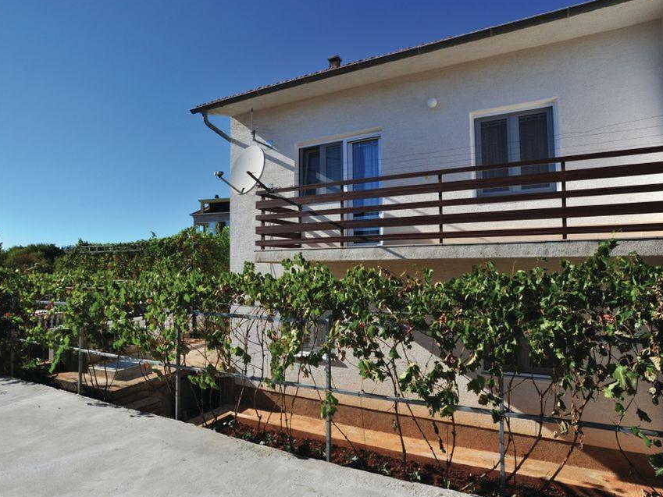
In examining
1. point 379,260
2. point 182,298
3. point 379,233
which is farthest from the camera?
point 379,233

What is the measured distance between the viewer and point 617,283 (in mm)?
3087

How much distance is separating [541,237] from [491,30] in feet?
11.5

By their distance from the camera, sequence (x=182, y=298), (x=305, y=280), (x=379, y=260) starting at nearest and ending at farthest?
(x=305, y=280) → (x=182, y=298) → (x=379, y=260)

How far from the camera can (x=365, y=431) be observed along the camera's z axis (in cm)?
693

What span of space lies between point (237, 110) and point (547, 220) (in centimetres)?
711

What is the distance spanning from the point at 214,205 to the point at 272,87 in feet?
113

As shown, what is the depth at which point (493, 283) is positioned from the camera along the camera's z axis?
11.3 feet

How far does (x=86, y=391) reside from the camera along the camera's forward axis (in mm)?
6726

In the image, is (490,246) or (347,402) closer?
(490,246)

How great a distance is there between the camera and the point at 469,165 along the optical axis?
23.5ft

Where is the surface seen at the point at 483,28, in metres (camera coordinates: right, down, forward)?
(2.47, -3.58, 6.24)

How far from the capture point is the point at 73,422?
5.09 metres

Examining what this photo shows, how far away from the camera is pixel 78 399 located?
19.7 feet

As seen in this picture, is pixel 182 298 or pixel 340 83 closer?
pixel 182 298

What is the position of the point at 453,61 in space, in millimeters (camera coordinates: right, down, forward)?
(2270, -3496, 7158)

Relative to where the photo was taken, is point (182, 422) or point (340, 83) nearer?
point (182, 422)

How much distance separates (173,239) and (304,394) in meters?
9.98

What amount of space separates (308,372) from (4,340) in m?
6.80

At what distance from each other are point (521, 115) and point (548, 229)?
2.51 m

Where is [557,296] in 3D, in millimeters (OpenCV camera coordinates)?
(1883, 397, 3190)

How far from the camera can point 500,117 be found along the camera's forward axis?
7114 millimetres

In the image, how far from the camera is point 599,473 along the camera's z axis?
18.4ft
